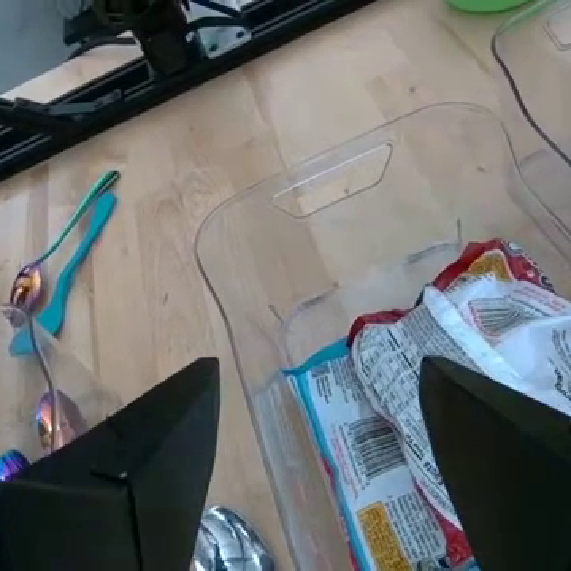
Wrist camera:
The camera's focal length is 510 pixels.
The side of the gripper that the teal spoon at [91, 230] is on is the left.
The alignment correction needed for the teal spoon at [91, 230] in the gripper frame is 17.4 cm left and 6.0 cm down.
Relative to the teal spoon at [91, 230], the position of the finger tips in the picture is lower.
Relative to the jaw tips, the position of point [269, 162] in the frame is higher.
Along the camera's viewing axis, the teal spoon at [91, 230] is 46.9 cm out.
